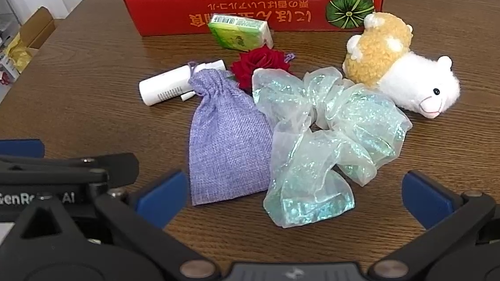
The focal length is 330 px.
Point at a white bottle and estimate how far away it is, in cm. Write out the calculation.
Position in the image: (168, 85)
Opposite edges: (178, 67), (188, 98)
Apparent span = √((188 − 178)² + (98 − 67)²) = 33 px
Physical span ≈ 3.5 cm
Distance = focal length × physical span ÷ apparent span = 330 × 3.5 ÷ 33 = 35.0 cm
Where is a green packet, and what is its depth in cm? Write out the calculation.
Position in the image: (241, 36)
Opposite edges: (209, 29), (271, 38)
Apparent span = √((271 − 209)² + (38 − 29)²) = 63 px
Physical span ≈ 7.2 cm
Distance = focal length × physical span ÷ apparent span = 330 × 7.2 ÷ 63 = 37.7 cm
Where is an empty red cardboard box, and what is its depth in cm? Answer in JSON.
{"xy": [190, 12], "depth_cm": 39.2}
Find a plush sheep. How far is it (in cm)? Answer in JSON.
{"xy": [402, 67], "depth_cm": 29.9}
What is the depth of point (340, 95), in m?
0.28
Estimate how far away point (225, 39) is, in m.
0.38
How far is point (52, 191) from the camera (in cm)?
8.7
